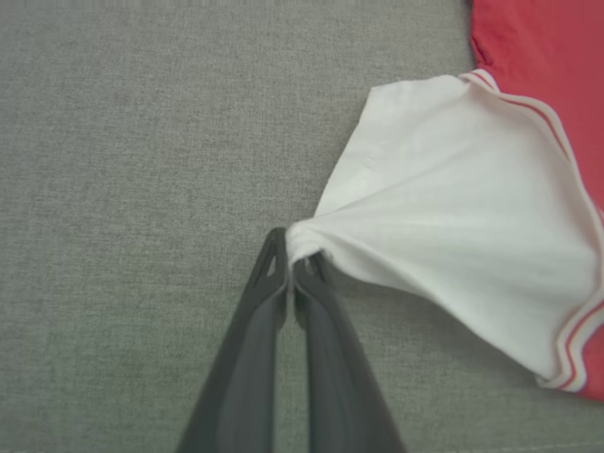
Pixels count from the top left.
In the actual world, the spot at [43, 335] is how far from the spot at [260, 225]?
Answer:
I'd say 9.1 centimeters.
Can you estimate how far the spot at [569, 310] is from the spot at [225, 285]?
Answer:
About 13.7 centimeters.
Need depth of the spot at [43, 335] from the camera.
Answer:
I'd estimate 10.4 centimeters.
